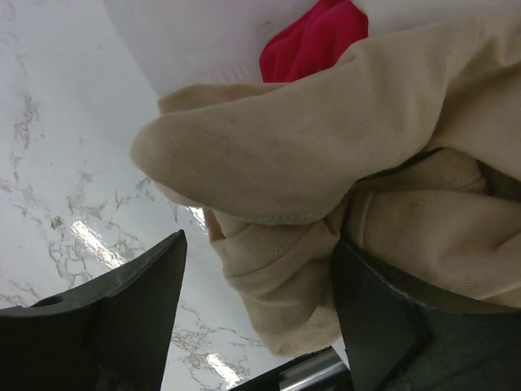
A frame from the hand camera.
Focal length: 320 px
the tan cloth at [273, 158] left-right offset: right 6mm
